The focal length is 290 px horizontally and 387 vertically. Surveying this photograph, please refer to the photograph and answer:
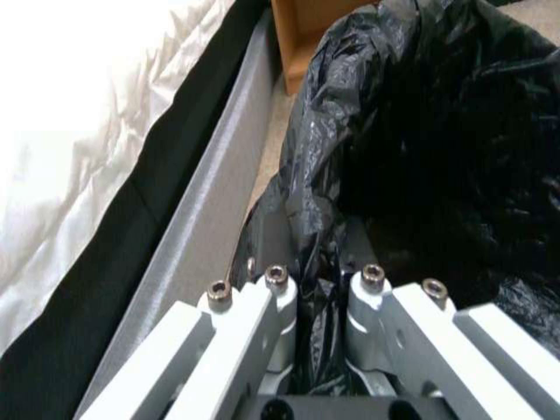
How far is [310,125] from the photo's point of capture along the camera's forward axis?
12.2cm

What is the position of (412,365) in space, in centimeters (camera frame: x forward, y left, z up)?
(7.7, -3.6, -3.2)

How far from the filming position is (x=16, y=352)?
29.3cm

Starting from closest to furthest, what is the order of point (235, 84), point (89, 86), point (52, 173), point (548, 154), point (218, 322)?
point (218, 322) < point (548, 154) < point (52, 173) < point (89, 86) < point (235, 84)

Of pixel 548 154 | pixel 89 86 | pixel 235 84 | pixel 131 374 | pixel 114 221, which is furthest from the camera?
pixel 235 84

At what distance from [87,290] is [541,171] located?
46.2 centimetres

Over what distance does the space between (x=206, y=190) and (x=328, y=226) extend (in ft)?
1.622

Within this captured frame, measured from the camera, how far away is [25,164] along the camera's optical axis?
0.257 meters

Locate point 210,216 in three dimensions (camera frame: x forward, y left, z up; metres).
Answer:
(0.576, 0.137, -0.010)

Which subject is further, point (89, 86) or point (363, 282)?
point (89, 86)

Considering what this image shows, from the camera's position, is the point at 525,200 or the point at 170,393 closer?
the point at 170,393

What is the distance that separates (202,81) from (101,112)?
0.346 meters

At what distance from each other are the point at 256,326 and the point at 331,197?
0.054 meters

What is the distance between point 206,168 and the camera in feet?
1.980

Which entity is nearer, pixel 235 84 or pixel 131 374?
pixel 131 374

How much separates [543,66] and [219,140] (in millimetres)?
583

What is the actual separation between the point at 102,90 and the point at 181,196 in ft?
0.818

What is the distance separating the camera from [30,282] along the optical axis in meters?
0.267

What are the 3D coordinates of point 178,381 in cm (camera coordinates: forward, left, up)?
(7.3, 2.6, -3.3)

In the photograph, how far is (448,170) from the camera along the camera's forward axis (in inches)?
7.23

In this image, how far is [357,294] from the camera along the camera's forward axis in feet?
0.296

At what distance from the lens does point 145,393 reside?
0.064 metres

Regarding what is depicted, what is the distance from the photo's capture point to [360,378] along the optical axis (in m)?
0.098
